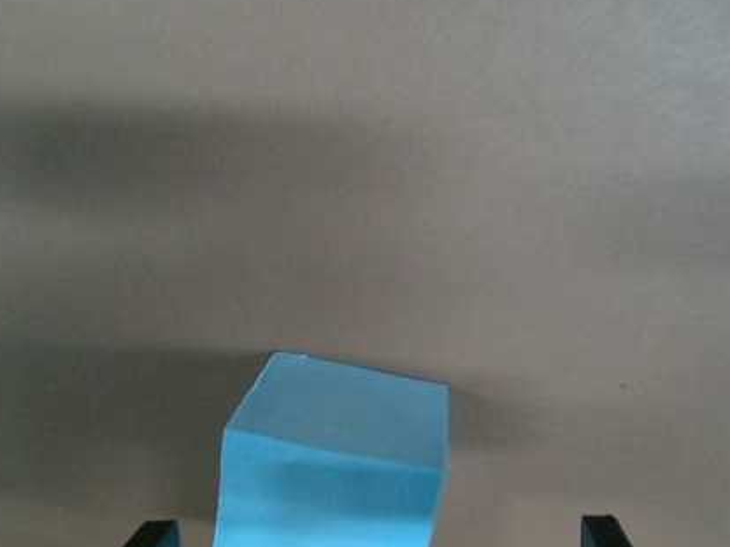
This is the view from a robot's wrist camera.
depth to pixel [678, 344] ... 22.6 cm
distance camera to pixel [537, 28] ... 20.7 cm
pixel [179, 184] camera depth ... 23.2 cm
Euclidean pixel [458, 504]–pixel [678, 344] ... 9.9 cm
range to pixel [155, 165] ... 23.2 cm
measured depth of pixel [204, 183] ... 23.1 cm
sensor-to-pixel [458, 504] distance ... 25.0 cm
